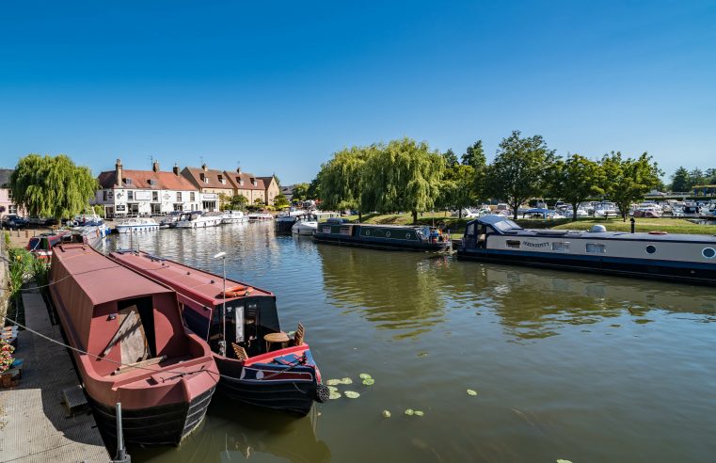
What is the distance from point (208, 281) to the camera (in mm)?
14242

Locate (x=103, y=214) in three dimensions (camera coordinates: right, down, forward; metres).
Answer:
(-46.06, -3.14, 74.19)

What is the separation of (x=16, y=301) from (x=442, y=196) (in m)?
42.8

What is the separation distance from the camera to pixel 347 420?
10000 mm

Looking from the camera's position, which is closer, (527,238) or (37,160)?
(527,238)

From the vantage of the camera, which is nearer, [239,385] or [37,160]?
[239,385]

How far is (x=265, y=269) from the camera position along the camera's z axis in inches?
1193

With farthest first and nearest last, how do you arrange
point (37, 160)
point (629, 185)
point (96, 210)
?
point (96, 210)
point (37, 160)
point (629, 185)

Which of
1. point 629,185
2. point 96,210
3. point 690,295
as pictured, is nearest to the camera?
point 690,295

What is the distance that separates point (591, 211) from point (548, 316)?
5139cm

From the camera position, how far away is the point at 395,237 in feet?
135

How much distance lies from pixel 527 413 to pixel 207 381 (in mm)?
7685

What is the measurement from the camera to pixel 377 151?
52562 millimetres

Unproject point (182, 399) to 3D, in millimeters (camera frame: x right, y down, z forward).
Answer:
(-3515, 3355, 8203)

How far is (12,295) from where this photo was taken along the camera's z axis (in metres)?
19.4

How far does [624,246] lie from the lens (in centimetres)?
2716

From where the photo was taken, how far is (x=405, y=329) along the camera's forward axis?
16750 millimetres

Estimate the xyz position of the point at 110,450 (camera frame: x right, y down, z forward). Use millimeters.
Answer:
(-5254, 4644, 8719)

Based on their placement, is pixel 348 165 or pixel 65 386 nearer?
pixel 65 386

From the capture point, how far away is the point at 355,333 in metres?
16.2

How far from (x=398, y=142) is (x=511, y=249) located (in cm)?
2346

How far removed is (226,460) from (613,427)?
8893 millimetres

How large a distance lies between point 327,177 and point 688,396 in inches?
2022
